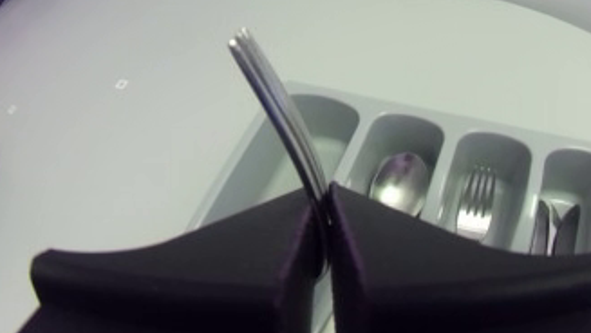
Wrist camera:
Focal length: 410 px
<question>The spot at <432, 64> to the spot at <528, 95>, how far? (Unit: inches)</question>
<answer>About 4.1in apart.</answer>
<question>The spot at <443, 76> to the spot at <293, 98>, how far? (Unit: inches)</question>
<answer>About 6.3in apart.</answer>
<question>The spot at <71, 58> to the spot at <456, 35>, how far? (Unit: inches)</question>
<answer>About 22.7in apart.</answer>
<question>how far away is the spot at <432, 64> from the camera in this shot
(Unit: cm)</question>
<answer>Depth: 39.7cm.</answer>
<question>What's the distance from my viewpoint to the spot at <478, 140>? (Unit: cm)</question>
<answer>That's 27.5cm.</answer>
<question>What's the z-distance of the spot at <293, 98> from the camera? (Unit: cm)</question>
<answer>Approximately 33.7cm.</answer>
